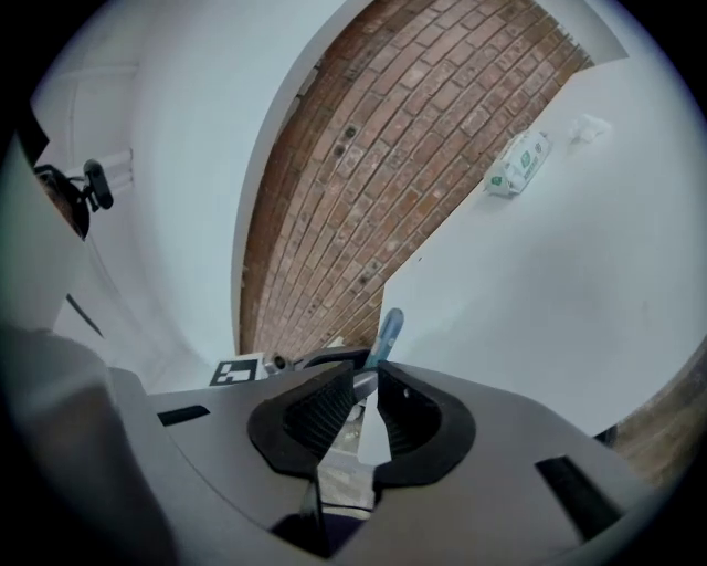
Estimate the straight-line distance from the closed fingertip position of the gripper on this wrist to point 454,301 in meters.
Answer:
0.26

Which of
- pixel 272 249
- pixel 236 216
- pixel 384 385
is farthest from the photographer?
pixel 272 249

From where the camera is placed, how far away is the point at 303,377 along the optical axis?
0.07m

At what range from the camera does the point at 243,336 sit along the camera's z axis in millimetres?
1445

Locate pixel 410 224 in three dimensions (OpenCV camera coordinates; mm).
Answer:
(180, -199, 570)

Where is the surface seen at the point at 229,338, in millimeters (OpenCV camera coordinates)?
(-1209, 539, 1273)

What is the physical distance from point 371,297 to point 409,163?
1.892 ft

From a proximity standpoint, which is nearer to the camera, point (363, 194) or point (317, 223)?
point (363, 194)

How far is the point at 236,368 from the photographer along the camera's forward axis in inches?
6.04

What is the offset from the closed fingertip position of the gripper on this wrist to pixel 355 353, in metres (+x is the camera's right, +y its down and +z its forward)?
(0.000, 0.043, 0.104)

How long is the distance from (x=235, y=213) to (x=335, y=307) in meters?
0.64

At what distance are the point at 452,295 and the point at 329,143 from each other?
58.8cm

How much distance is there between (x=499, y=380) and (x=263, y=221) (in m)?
0.90

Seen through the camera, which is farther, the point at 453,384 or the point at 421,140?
the point at 421,140

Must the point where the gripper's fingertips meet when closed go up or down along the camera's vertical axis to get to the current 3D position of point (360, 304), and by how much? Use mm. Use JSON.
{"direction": "down", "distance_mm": 68}

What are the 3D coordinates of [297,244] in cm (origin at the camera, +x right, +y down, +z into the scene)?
(-27.9, -16.0, 71.6)

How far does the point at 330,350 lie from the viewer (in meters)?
0.22

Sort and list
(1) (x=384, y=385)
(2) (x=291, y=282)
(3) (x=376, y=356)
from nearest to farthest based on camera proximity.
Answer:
(1) (x=384, y=385), (3) (x=376, y=356), (2) (x=291, y=282)

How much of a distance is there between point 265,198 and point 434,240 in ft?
2.25

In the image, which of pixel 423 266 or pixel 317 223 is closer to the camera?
pixel 423 266

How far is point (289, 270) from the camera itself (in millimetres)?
809

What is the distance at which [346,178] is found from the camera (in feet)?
1.72

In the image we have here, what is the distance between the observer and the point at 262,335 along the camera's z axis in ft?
4.30

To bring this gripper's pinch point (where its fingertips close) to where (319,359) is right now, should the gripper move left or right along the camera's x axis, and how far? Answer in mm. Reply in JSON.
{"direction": "left", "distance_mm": 47}

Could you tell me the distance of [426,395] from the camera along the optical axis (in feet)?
0.21

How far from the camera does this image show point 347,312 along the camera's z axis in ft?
2.92

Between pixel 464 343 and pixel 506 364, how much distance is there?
76 mm
